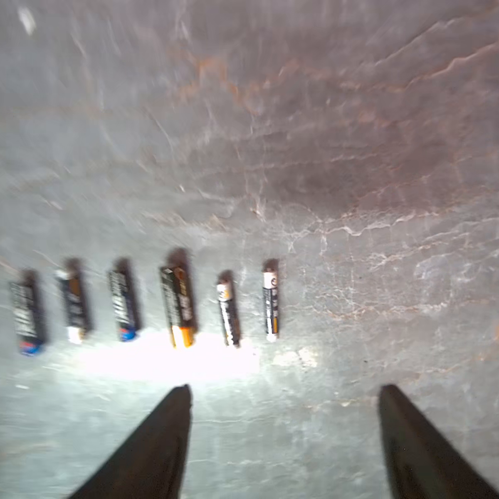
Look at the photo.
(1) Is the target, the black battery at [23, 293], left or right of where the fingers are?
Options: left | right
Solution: left
